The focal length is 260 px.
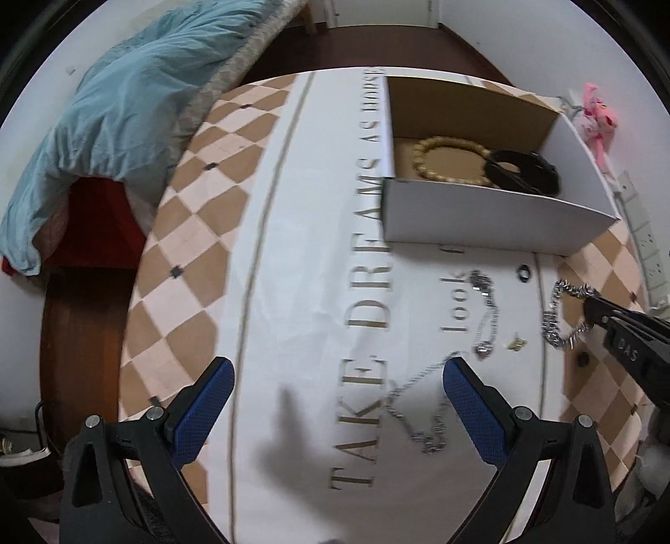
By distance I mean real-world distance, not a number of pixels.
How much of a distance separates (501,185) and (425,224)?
0.303ft

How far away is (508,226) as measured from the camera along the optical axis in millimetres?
136

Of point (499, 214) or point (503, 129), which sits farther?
point (503, 129)

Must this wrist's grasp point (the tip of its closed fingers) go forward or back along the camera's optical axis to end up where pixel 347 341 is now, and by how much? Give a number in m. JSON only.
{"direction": "forward", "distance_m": 0.032}

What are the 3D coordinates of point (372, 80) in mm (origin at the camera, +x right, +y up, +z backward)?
(47, 265, -254)

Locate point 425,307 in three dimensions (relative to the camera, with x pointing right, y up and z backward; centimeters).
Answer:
(5.9, -1.5, -16.3)

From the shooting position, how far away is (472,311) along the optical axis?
0.516 ft

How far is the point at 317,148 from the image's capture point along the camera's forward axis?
0.721ft

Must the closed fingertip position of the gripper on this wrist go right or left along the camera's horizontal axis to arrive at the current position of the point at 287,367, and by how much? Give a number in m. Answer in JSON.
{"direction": "left", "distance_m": 0.032}

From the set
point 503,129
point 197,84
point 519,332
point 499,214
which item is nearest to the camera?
point 499,214

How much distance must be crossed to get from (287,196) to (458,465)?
244 mm

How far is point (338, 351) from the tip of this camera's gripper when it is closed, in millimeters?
32

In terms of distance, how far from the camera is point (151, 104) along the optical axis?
0.21 metres

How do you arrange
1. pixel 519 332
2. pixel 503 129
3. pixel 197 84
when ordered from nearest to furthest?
1. pixel 519 332
2. pixel 503 129
3. pixel 197 84

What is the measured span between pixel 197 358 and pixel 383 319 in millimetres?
142

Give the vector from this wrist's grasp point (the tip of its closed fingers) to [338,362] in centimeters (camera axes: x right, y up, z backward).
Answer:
(0.2, -1.5, -2.9)

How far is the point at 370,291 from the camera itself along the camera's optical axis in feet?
0.56

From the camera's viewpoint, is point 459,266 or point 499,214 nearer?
point 499,214

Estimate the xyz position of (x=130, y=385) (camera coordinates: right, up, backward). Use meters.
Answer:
(-0.193, -0.095, -0.171)

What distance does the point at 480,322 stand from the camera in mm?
154

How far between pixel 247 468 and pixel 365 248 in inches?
7.21

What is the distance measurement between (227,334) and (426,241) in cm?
15.9

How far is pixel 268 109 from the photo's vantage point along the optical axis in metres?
0.26

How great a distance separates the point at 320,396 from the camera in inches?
6.05

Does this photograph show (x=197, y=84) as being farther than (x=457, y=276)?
Yes

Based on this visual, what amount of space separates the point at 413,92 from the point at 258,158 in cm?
15.8

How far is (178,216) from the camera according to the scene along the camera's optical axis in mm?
219
